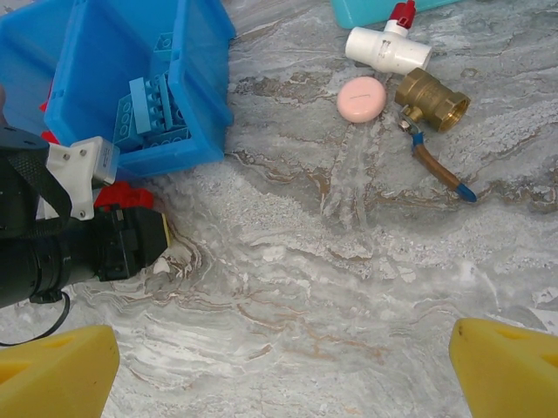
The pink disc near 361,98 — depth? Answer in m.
0.338
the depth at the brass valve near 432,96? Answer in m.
0.299
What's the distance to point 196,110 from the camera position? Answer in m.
0.326
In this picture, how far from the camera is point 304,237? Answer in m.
0.333
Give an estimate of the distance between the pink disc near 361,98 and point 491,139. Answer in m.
0.124
